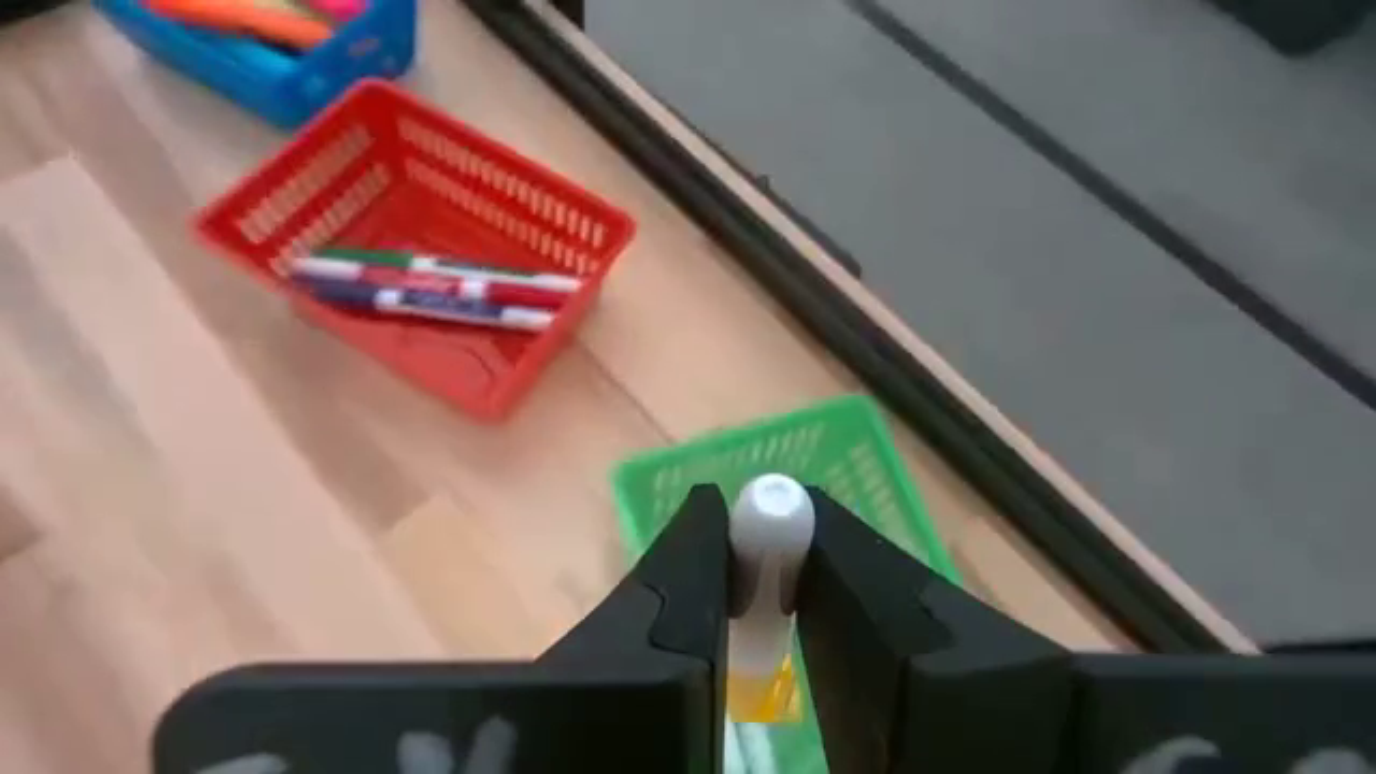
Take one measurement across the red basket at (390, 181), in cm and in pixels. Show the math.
Real size: about 11.3 cm
Opposite edges: (348, 341), (471, 129)
Apparent size = sqrt((471 - 348)^2 + (341 - 129)^2) = 245 px
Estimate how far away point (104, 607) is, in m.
0.271
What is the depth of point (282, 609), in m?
0.279
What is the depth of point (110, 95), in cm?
37.3
